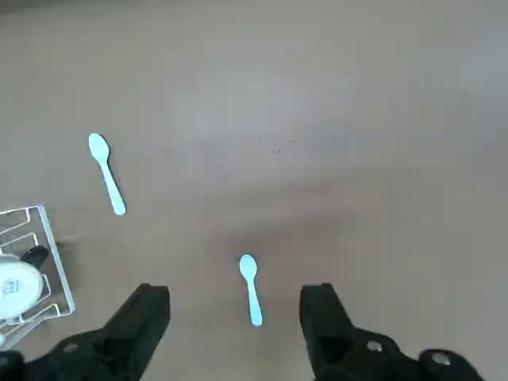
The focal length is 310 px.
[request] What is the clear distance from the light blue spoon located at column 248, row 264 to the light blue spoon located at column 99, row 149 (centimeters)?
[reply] 24.1
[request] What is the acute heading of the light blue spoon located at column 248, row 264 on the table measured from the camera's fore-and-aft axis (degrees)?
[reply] 8
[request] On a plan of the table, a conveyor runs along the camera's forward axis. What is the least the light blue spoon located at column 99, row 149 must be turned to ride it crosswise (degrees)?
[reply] 73
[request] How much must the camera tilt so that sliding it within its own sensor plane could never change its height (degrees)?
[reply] 9
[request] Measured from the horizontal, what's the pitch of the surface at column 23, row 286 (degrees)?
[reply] 39
